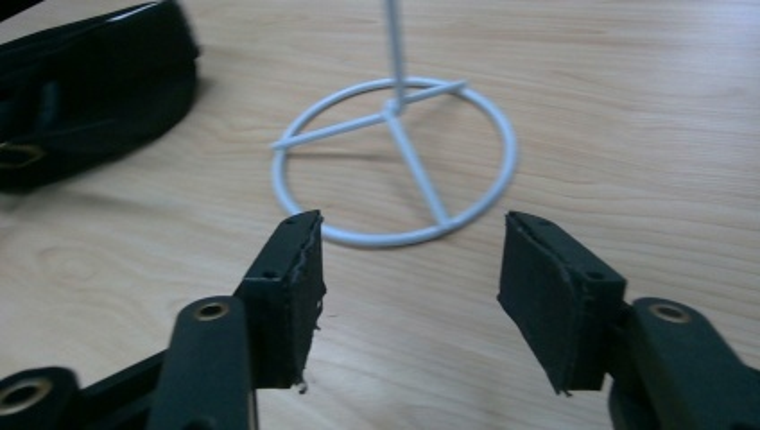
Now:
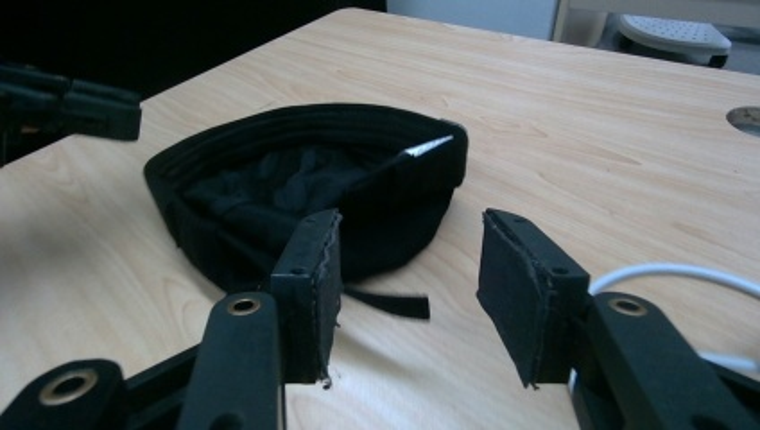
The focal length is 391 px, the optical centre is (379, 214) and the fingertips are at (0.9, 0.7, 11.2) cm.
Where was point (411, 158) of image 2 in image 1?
[108, 23]
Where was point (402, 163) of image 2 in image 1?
[99, 28]
